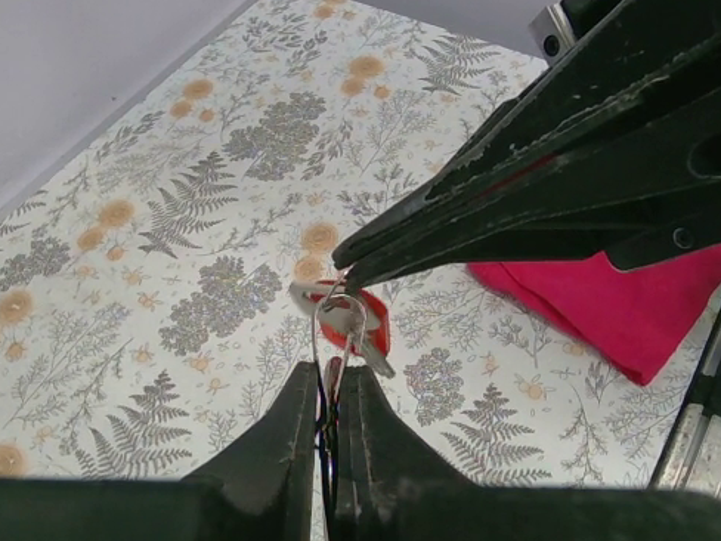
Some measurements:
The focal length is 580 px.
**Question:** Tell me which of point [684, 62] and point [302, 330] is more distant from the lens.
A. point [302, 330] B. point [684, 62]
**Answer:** A

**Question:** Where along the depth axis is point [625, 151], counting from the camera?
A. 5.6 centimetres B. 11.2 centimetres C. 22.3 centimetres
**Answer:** B

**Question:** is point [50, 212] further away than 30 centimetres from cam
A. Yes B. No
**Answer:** A

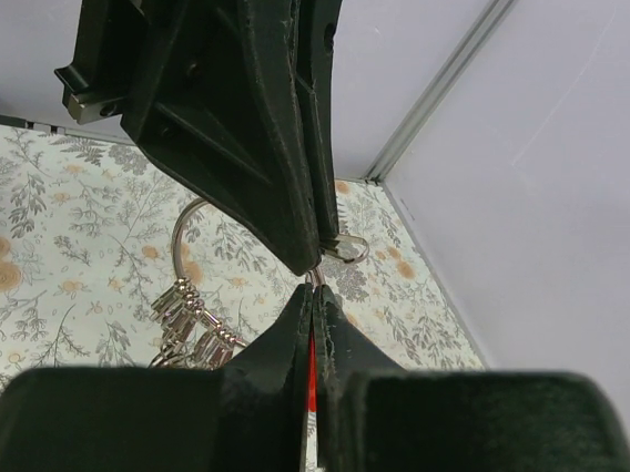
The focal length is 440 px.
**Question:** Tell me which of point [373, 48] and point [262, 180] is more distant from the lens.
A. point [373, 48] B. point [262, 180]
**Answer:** A

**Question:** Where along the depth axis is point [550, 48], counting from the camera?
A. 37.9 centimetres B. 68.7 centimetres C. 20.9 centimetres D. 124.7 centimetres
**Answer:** B

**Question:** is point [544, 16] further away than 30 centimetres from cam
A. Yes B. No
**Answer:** A

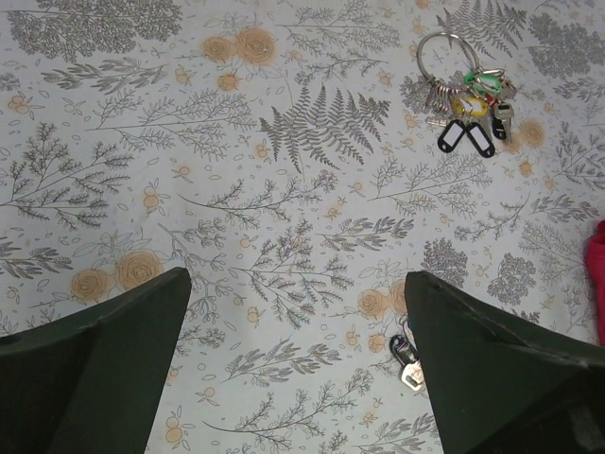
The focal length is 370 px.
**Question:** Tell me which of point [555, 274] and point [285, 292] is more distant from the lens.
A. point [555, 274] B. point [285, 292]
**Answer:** A

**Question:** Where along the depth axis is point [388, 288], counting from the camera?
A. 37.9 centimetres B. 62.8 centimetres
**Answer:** A

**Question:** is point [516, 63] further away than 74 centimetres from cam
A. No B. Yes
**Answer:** A

